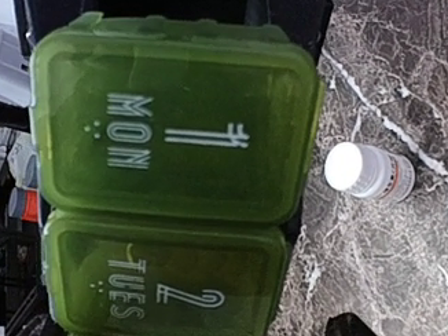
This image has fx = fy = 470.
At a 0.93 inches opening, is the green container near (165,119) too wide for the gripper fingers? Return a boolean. true
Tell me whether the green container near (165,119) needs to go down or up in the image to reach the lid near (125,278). down
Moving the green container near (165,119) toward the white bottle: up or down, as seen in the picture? down
